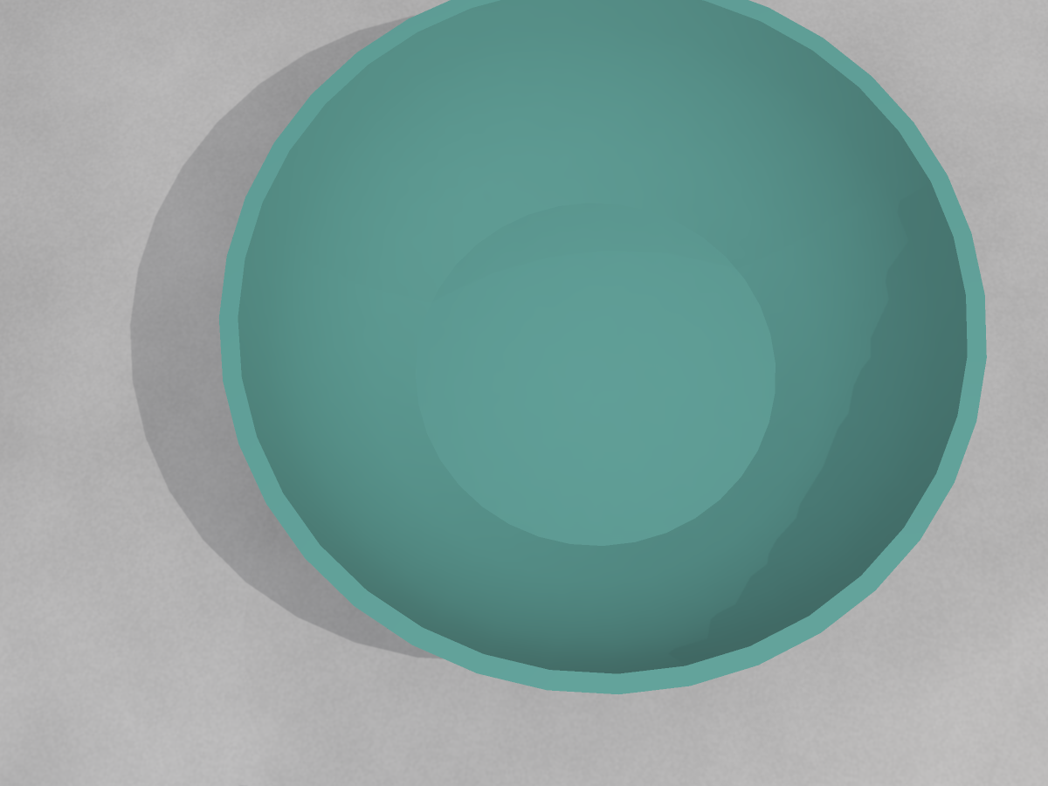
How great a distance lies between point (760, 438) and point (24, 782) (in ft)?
0.46

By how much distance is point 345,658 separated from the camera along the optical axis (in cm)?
26.4

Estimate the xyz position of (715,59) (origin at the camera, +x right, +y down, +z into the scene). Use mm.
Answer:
(33, -58, 267)

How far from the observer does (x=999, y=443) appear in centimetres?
27.3

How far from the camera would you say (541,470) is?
26.9 centimetres

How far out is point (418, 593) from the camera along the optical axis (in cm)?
24.2

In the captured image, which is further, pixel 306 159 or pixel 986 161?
pixel 986 161

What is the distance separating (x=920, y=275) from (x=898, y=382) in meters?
0.02

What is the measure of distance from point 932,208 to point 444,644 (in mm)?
105

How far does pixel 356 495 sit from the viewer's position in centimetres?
25.3

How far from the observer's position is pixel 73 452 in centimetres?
27.5

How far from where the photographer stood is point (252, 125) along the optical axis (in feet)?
0.96

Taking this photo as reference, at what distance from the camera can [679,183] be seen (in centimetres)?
28.0

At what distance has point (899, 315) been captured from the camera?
0.845 feet

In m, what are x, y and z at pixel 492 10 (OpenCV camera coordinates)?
(-0.005, -0.065, 0.261)

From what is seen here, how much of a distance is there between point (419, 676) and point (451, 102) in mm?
100

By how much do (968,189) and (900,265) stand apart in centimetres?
4.0

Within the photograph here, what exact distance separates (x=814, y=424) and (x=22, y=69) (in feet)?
0.54

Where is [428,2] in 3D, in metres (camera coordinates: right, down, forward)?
(-0.019, -0.076, 0.301)

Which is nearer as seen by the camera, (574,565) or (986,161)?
(574,565)

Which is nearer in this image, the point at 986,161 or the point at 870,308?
the point at 870,308
